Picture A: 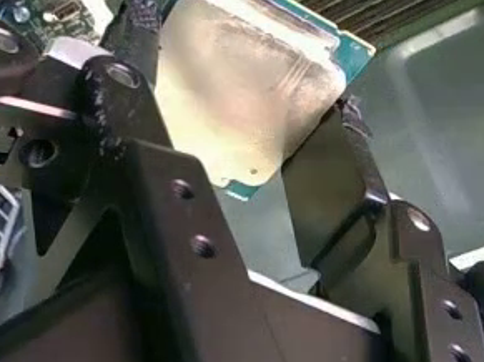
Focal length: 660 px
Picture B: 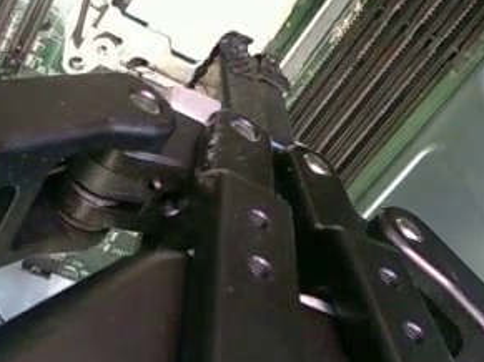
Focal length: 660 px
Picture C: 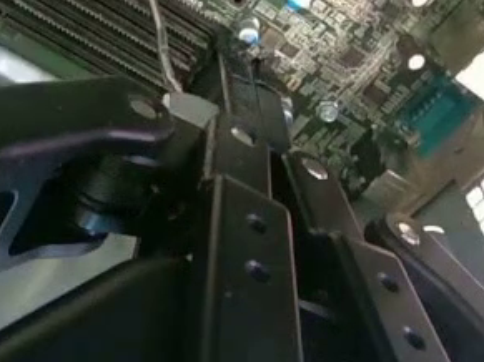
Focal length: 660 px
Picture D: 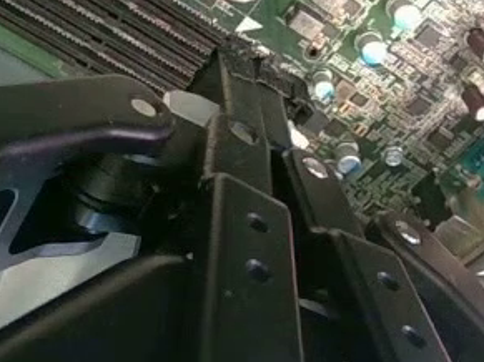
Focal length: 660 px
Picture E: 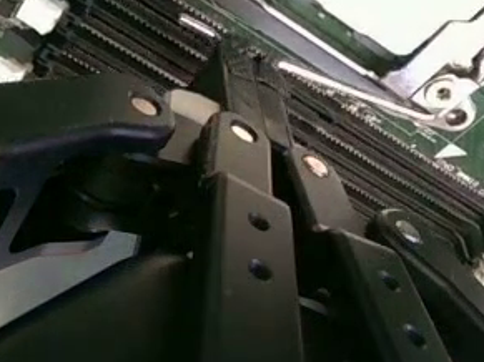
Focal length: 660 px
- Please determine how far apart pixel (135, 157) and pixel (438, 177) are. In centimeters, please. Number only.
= 11.2
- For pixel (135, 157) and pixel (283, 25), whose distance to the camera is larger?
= pixel (283, 25)
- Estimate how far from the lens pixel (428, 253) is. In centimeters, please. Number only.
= 11.7
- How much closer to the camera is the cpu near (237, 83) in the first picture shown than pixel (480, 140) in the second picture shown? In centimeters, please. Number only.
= 7.5
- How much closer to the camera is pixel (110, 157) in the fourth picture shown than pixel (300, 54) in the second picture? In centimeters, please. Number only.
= 11.2
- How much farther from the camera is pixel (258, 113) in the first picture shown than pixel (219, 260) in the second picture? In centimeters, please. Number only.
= 6.7
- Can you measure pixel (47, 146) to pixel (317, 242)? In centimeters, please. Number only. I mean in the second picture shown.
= 4.4
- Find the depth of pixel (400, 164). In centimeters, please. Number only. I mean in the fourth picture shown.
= 24.6
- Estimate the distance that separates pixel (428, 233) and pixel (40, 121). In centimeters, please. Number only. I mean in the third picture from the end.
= 7.1
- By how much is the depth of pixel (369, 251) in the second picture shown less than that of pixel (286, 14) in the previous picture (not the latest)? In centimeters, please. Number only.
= 10.6
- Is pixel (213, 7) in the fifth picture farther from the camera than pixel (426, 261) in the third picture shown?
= Yes.
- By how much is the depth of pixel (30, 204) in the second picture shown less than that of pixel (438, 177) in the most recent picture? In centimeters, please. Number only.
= 9.5
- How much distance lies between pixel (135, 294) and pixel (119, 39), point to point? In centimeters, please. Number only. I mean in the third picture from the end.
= 14.4
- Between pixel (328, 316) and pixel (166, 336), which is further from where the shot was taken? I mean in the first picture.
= pixel (328, 316)
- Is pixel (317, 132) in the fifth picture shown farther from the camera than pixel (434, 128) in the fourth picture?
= No.
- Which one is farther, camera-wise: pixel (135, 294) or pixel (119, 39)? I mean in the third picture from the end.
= pixel (119, 39)
